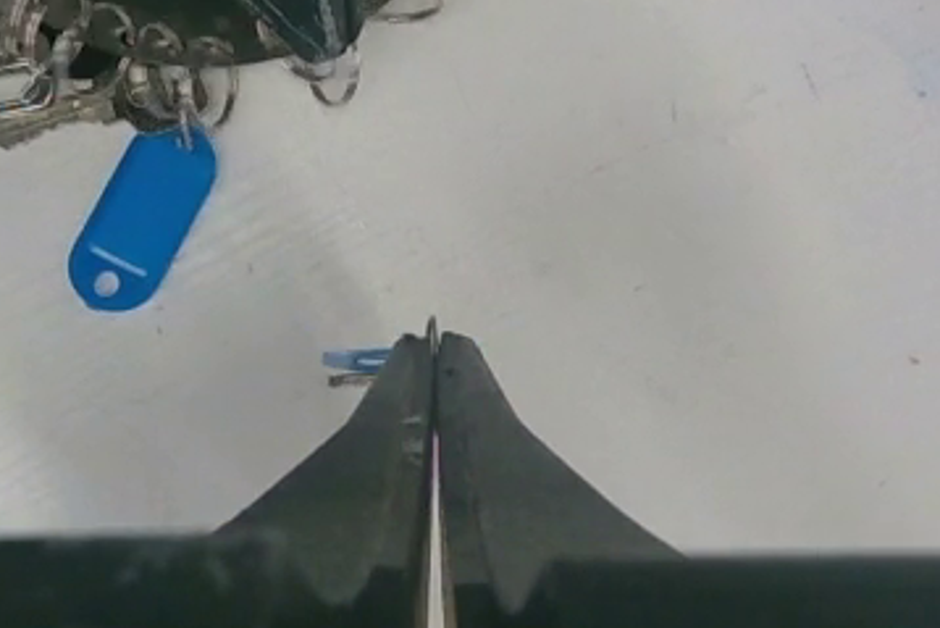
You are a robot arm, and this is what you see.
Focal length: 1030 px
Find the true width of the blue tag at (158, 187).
21 mm
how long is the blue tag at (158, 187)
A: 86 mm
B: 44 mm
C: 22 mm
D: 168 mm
B
